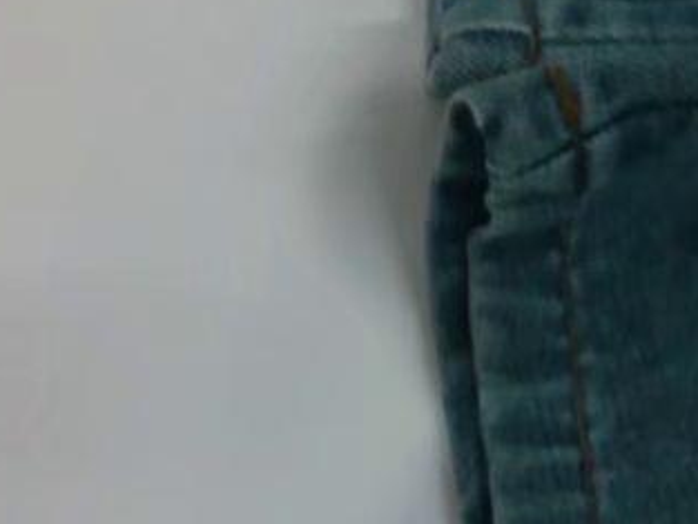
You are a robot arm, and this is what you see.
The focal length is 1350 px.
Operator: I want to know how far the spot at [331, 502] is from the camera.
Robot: About 22.3 cm from the camera.
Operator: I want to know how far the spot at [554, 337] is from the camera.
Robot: About 22.4 cm from the camera.
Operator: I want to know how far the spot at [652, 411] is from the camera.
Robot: About 21.9 cm from the camera.
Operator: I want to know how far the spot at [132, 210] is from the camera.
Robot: About 24.3 cm from the camera.
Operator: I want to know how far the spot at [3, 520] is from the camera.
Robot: About 22.7 cm from the camera.
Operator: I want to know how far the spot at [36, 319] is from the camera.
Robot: About 23.8 cm from the camera.
